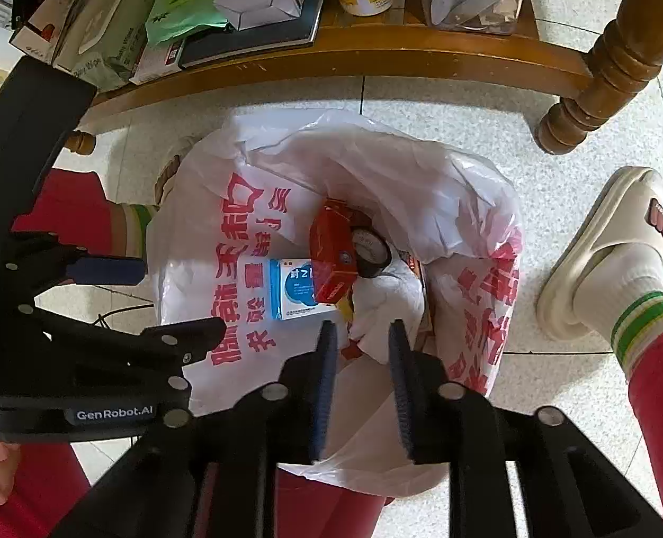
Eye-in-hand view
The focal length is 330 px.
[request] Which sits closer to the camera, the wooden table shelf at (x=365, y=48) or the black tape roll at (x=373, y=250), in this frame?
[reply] The wooden table shelf.
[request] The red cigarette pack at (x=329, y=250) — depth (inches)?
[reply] 11.9 in.
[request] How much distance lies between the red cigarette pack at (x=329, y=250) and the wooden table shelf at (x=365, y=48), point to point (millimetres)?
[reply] 182 mm.
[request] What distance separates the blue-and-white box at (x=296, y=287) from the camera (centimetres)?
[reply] 32.6 cm.
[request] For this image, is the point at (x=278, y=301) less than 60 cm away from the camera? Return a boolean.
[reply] True
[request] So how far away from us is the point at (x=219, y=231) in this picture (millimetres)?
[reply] 246 mm.
